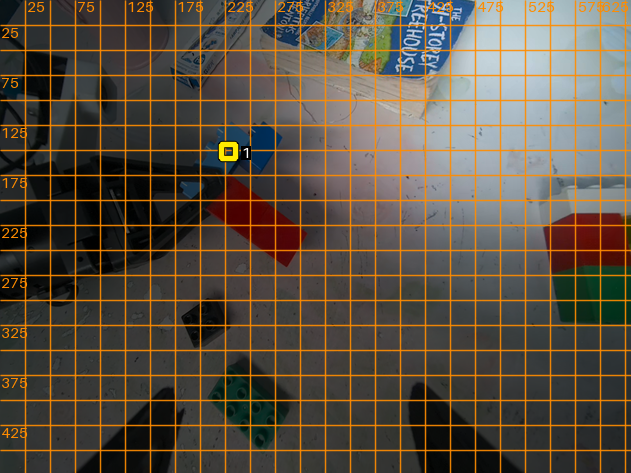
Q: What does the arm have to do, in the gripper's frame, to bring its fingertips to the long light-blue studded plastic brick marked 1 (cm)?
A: 4.5 cm to the left / 5.7 cm up / 14.1 cm forward
